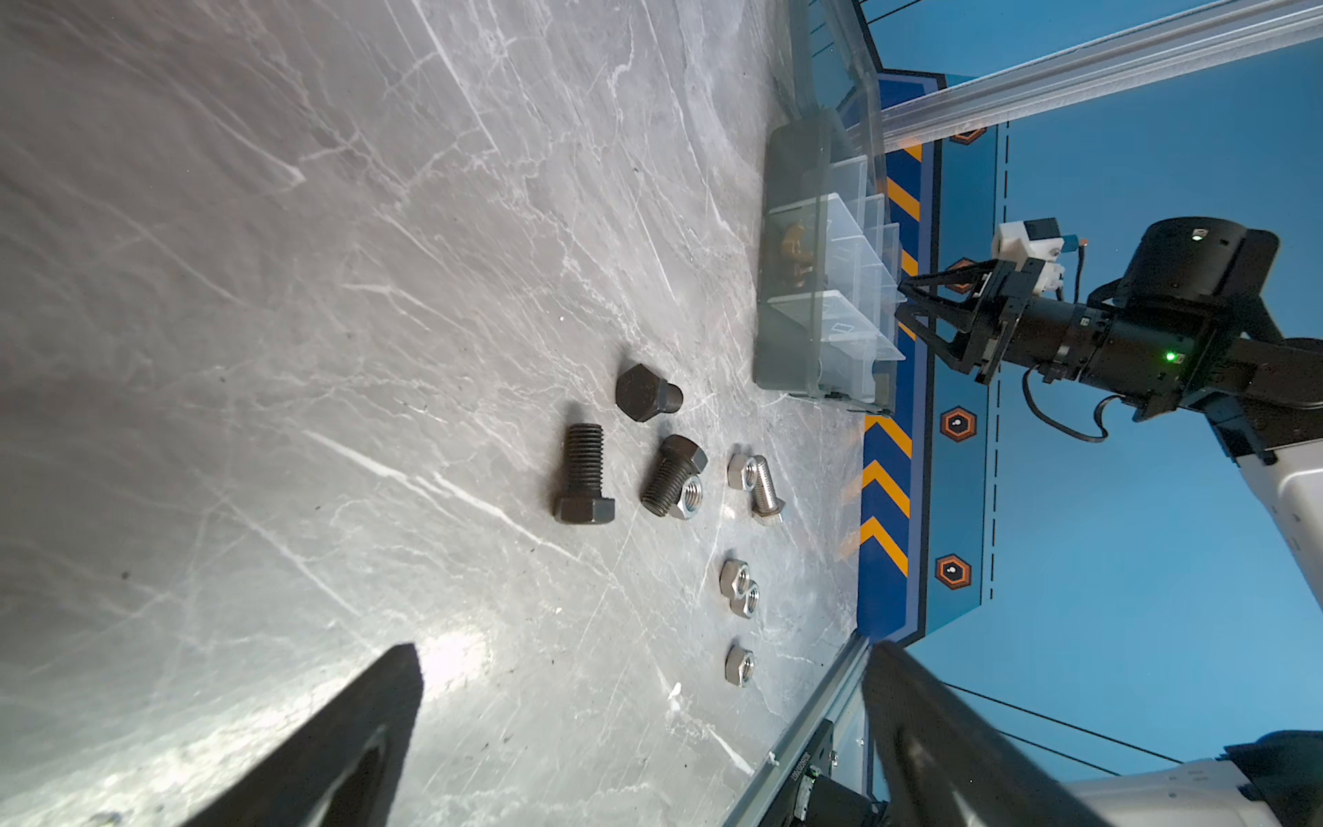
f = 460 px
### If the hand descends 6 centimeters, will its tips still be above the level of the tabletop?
Yep

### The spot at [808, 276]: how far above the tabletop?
About 3.9 centimeters

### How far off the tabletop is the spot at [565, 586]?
About 0.0 centimeters

